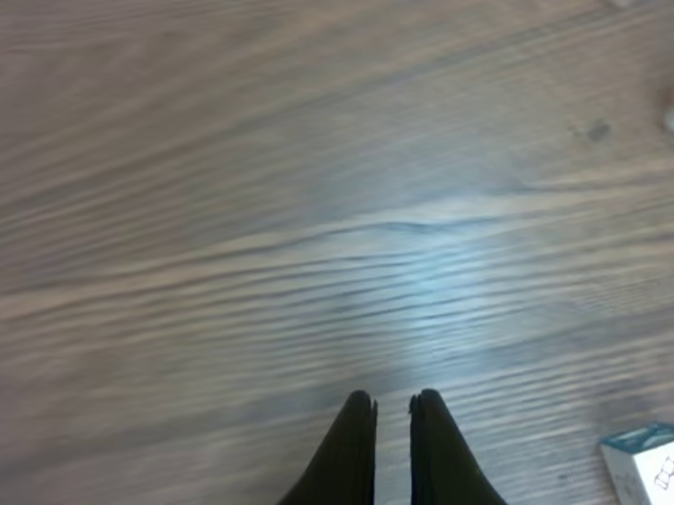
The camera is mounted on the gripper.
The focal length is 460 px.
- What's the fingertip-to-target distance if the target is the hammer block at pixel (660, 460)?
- The hammer block at pixel (660, 460) is 130 millimeters away.
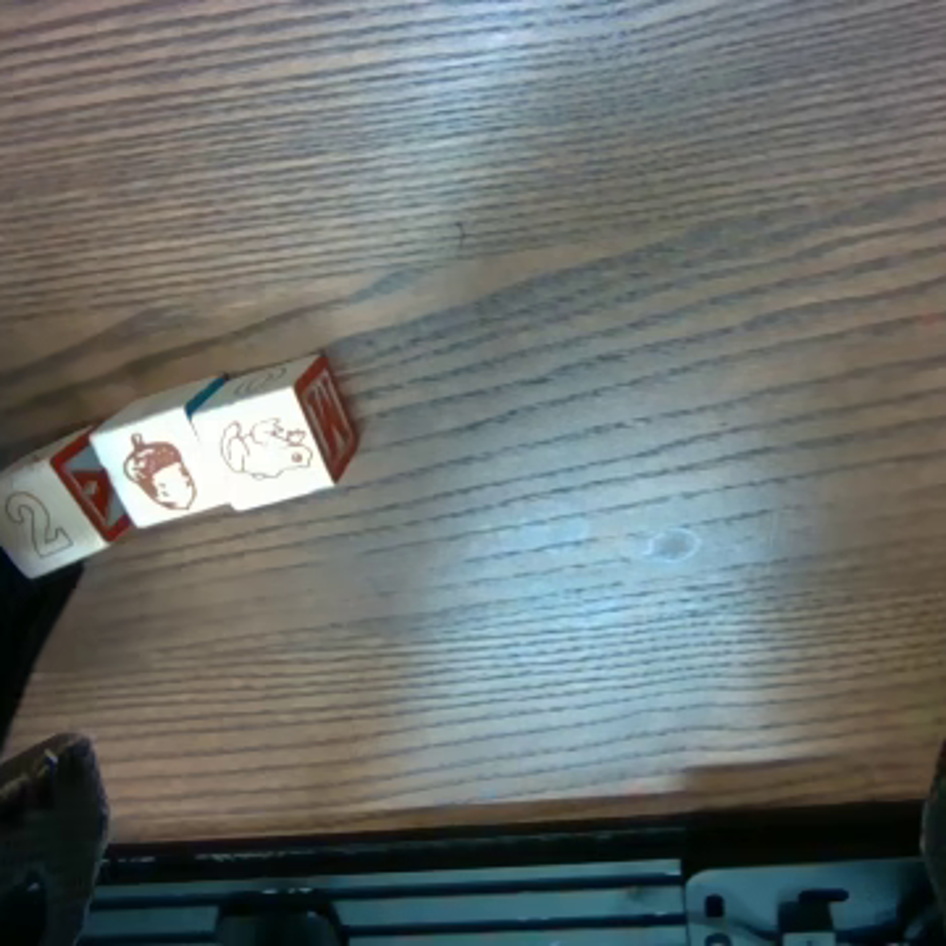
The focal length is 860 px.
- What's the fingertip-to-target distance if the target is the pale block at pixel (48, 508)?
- The pale block at pixel (48, 508) is 195 millimeters away.
